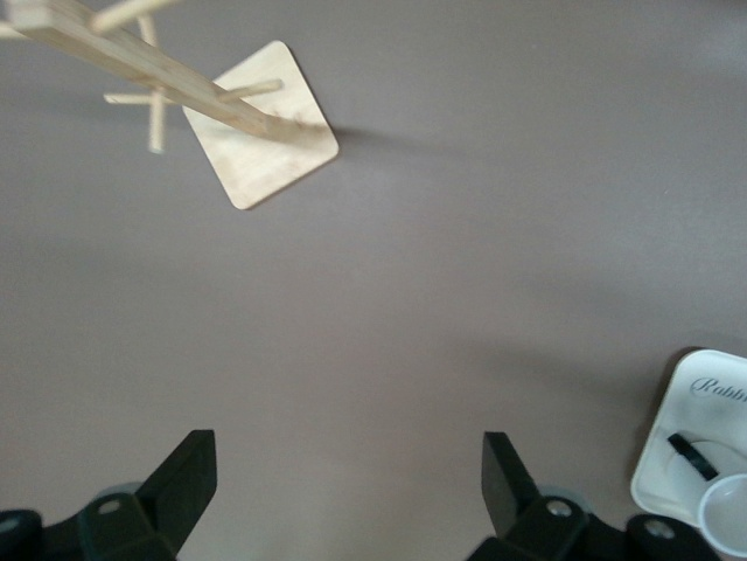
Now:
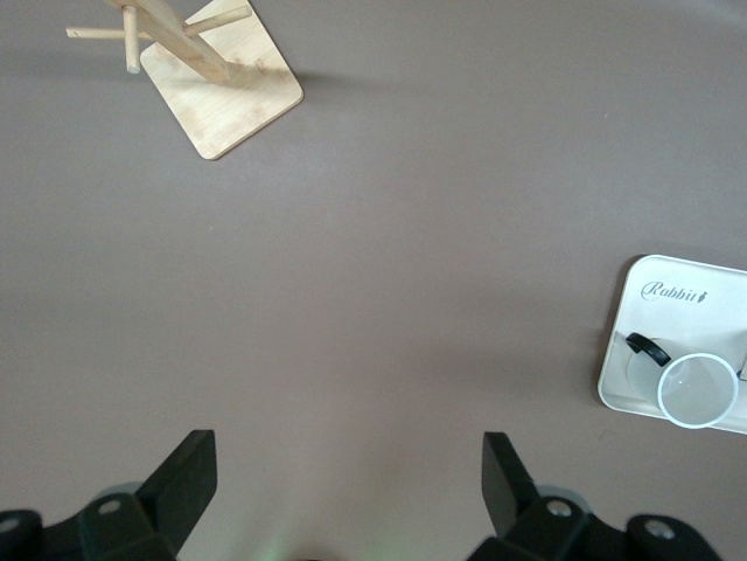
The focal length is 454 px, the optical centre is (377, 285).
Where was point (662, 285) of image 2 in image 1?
[716, 383]
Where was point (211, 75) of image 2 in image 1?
[248, 129]
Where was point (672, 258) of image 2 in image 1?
[731, 354]
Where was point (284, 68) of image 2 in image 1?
[321, 123]
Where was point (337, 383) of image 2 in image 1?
[352, 444]
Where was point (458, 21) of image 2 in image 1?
[508, 82]
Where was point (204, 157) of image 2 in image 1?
[237, 206]
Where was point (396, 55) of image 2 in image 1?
[439, 115]
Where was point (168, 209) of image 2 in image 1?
[199, 255]
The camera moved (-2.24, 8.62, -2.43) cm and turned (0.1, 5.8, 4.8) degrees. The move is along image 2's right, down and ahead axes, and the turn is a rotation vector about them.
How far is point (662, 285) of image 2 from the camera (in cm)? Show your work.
In image 1: (716, 383)
Lens distortion: small
Without the rotation = (716, 383) rotated by (-0.1, -5.8, -4.8) degrees = (656, 352)
Shift in y = 352 - 285 = 67 px
Pixels from centre = 352 - 285 = 67 px
Depth = (focal length · move down - pixels from centre · move ahead) / shift = (454 · 8.62 - 67 · (-2.43)) / 67 = (3913.48 - (-162.81)) / 67 = 4076.29 / 67 = 60.8 cm
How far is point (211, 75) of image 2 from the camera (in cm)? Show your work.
In image 1: (248, 129)
Lens distortion: small
Without the rotation = (248, 129) rotated by (-0.1, -5.8, -4.8) degrees = (184, 138)
Shift in y = 138 - 75 = 63 px
Pixels from centre = 138 - 285 = -147 px
Depth = (focal length · move down - pixels from centre · move ahead) / shift = (454 · 8.62 - (-147) · (-2.43)) / 63 = (3913.48 - 357.21) / 63 = 3556.27 / 63 = 56.4 cm
